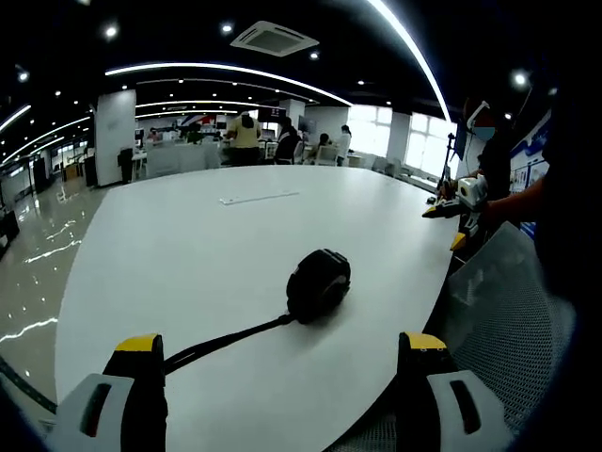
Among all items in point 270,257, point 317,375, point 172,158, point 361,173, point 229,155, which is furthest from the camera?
point 229,155

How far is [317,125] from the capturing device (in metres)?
6.572

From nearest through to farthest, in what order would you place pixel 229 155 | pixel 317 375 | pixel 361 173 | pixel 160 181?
pixel 317 375
pixel 160 181
pixel 361 173
pixel 229 155

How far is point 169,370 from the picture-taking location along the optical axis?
0.505 feet

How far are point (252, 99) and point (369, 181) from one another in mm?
6889

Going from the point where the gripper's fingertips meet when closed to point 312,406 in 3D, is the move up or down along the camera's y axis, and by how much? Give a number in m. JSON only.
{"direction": "down", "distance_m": 0.110}

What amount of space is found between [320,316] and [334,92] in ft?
21.629

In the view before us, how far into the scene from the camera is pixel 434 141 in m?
4.031

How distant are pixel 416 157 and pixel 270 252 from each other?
20.042 ft

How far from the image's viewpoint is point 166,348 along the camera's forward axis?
177mm

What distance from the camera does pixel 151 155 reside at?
0.945 m

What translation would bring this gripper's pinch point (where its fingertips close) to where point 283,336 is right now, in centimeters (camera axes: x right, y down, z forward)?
(-1.2, 6.1, 10.7)

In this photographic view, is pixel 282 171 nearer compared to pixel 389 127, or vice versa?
pixel 282 171

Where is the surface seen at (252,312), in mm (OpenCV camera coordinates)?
(-51, 98, 251)

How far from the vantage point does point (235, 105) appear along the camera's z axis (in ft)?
18.867

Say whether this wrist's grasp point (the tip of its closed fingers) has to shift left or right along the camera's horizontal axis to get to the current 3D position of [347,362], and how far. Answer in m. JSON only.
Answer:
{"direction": "right", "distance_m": 0.064}

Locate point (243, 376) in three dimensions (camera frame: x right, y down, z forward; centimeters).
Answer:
(-5.0, 14.6, 17.1)

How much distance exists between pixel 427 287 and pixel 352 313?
0.616 feet

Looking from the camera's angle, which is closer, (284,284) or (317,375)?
(317,375)

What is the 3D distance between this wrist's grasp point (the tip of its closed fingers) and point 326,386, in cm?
11.8

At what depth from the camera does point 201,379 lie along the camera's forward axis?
0.514ft

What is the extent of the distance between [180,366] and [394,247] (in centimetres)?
48.4

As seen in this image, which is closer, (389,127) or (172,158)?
(172,158)

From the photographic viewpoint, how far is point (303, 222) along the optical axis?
50.5cm

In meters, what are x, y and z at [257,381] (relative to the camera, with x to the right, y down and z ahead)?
(-0.035, 0.150, 0.167)

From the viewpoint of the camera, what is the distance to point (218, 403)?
0.451 ft

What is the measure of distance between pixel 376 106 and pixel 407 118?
1.154 m
